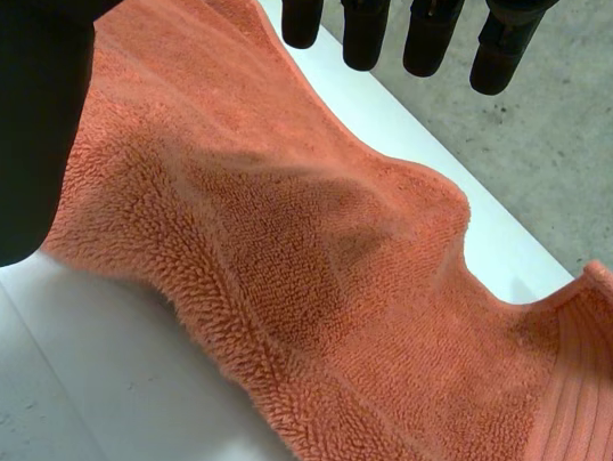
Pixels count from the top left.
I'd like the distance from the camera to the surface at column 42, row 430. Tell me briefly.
The distance from the camera to the surface at column 42, row 430 is 4.5 inches.
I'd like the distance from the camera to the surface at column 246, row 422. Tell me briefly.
The distance from the camera to the surface at column 246, row 422 is 5.8 inches.
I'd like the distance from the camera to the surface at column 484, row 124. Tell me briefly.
The distance from the camera to the surface at column 484, row 124 is 16.5 inches.
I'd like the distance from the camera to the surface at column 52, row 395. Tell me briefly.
The distance from the camera to the surface at column 52, row 395 is 4.7 inches.
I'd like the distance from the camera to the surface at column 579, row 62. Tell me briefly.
The distance from the camera to the surface at column 579, row 62 is 14.0 inches.
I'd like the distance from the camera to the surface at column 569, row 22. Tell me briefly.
The distance from the camera to the surface at column 569, row 22 is 13.9 inches.
